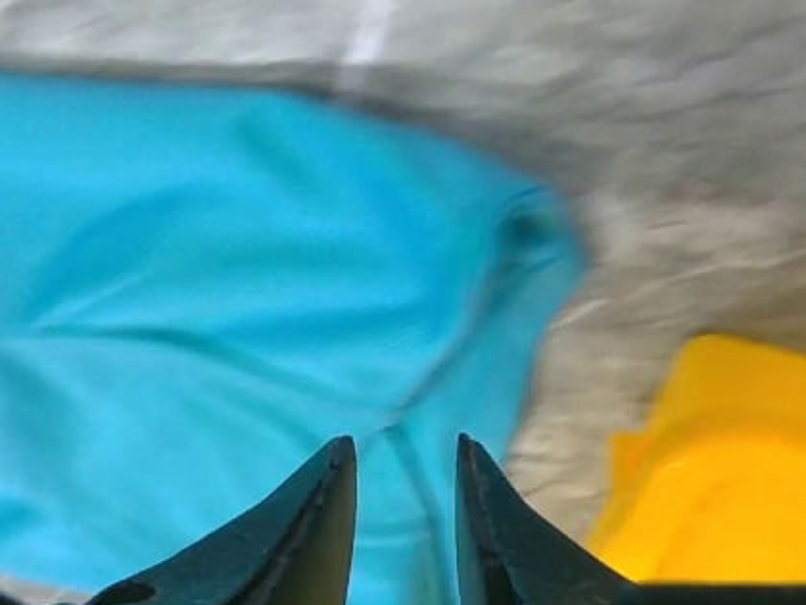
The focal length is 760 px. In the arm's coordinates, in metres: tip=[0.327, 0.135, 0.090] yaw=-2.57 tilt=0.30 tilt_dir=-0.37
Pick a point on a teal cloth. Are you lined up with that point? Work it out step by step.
Teal cloth: pixel (87, 289)
Going straight down, the gripper lands at: (456, 284)
Gap right in the picture ≈ -0.109 m
Gap up in the picture ≈ -0.010 m
Picture right, in the arm's axes = (cos(yaw), sin(yaw)) = (cos(-2.57), sin(-2.57)) = (-0.841, -0.541)
Picture up, in the arm's axes = (-sin(yaw), cos(yaw)) = (0.541, -0.841)
Move = gap right * picture right + gap up * picture up = -0.109 * (-0.841, -0.541) + (-0.010) * (0.541, -0.841) = (0.086, 0.067) m
New position = tip + move = (0.327, 0.135) + (0.086, 0.067) = (0.413, 0.202) m
Length of the move = sqrt(0.086^2 + 0.067^2) = 0.109 m
Lined up (within 0.02 m)? 0.109 >= 0.02, so no
